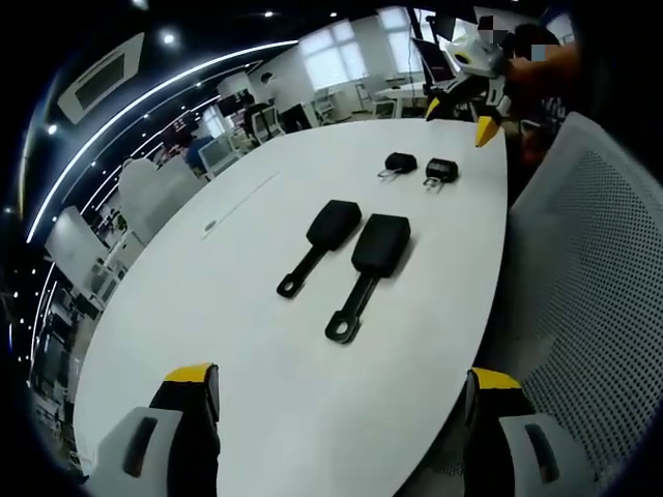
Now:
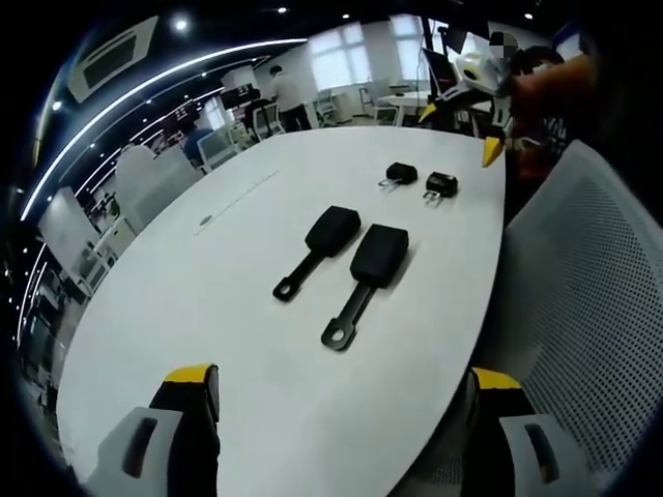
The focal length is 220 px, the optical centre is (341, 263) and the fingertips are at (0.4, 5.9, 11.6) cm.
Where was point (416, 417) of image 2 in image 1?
[426, 410]
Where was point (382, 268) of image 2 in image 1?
[384, 258]
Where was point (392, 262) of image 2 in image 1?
[394, 251]
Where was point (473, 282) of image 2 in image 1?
[479, 265]
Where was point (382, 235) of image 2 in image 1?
[383, 224]
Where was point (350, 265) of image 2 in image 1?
[352, 257]
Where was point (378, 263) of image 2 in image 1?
[380, 253]
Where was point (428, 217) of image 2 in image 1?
[429, 204]
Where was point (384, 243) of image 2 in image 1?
[385, 232]
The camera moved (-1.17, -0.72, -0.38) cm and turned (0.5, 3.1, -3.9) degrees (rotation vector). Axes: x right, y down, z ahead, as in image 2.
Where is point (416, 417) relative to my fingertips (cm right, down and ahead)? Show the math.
Match in image 1: (426, 410)
Lens distortion: too large to triangulate
Depth ≈ 14.4 cm
Right of the camera ≈ 6.3 cm
Down from the camera ≈ 13.0 cm
From the fingertips = (right, down, depth) − fingertips = (6.3, 13.0, 14.4) − (0.4, 5.9, 11.6) = (5.9, 7.1, 2.8) cm
Between the fingers? no
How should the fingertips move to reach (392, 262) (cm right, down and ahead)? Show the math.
Match in image 1: (394, 251)
Lens distortion: small
Without the rotation = (394, 251) rotated by (-0.5, -3.1, 3.9) degrees = (382, 256)
Disparity in x = 382 − 392 = -10 px
Pixels from centre = 382 − 341 = 41 px
Depth = (focal length × move right − pixels from centre × move ahead) / disparity = (220 × (-1.17) − 41 × (-0.38)) / (-10) = (-257.4 − (-15.58)) / (-10) = -241.82 / (-10) = 24.2 cm
Right of the camera = (x − centre x) × depth / focal length = (392 − 341) × 24.2 / 220 = 5.6 cm
Down from the camera = (y − centre y) × depth / focal length = (262 − 263) × 24.2 / 220 = -0.1 cm
From the fingertips = (right, down, depth) − fingertips = (5.6, -0.1, 24.2) − (0.4, 5.9, 11.6) = (5.2, -6.0, 12.6) cm
Between the fingers? no
